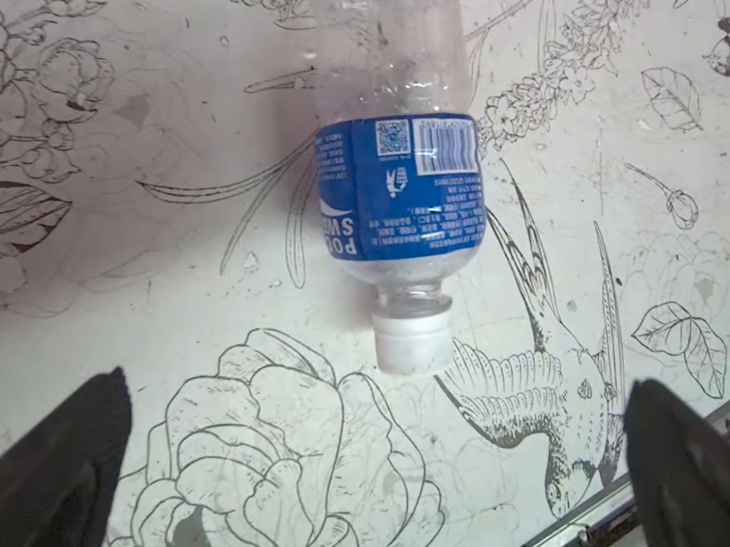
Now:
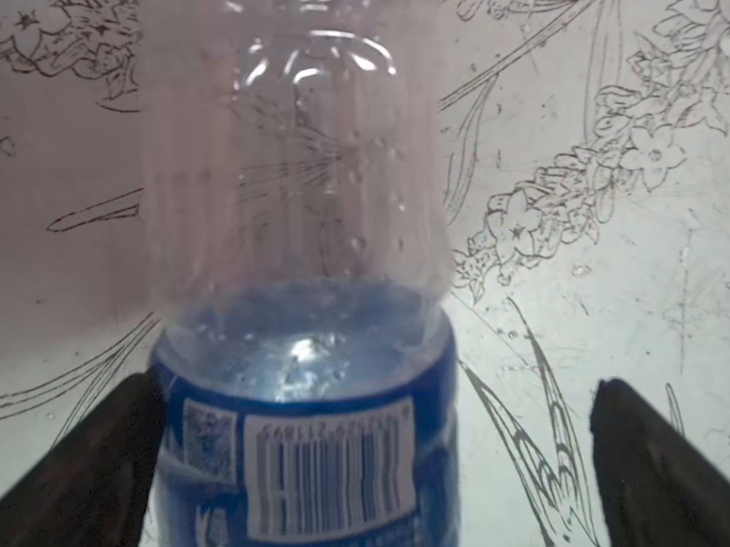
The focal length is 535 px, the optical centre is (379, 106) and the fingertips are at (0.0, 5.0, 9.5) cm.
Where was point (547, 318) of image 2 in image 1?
[522, 173]
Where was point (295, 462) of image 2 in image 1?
[436, 137]
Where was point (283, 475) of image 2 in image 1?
[432, 143]
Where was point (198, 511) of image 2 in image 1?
[388, 173]
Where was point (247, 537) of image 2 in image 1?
[417, 175]
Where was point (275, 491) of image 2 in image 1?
[428, 152]
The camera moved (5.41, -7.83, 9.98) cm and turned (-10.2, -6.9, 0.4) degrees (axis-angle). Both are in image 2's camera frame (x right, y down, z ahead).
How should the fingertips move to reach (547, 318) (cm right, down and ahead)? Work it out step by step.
Match in image 1: (522, 173)
Lens distortion: small
Without the rotation = (522, 173) rotated by (10.2, 6.9, -0.4) degrees = (593, 77)
Shift in y = 77 − 318 = -241 px
Pixels from centre = 77 − 106 = -29 px
Depth = (focal length × move down − pixels from centre × move ahead) ÷ shift = (535 × (-7.83) − (-29) × 9.98) ÷ (-241) = (-4189.05 − (-289.42)) ÷ (-241) = -3899.63 ÷ (-241) = 16.2 cm
Right of the camera ≈ 5.1 cm
Down from the camera ≈ 6.0 cm
Offset = (right, down, depth) − fingertips = (5.1, 6.0, 16.2) − (0.0, 5.0, 9.5) = (5.1, 1.0, 6.7) cm
Would the fingertips close on that exact spot? no
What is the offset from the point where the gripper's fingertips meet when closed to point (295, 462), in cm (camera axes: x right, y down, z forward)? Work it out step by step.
Match in image 1: (436, 137)
Lens distortion: small
Without the rotation = (436, 137) rotated by (10.2, 6.9, -0.4) degrees = (503, 40)
Shift in y = 40 − 462 = -422 px
Pixels from centre = 40 − 106 = -66 px
Depth = (focal length × move down − pixels from centre × move ahead) ÷ shift = (535 × (-7.83) − (-66) × 9.98) ÷ (-422) = (-4189.05 − (-658.68)) ÷ (-422) = -3530.37 ÷ (-422) = 8.4 cm
Right of the camera ≈ -1.3 cm
Down from the camera ≈ 5.2 cm
Offset = (right, down, depth) − fingertips = (-1.3, 5.2, 8.4) − (0.0, 5.0, 9.5) = (-1.3, 0.2, -1.1) cm
Would the fingertips close on that exact spot? yes
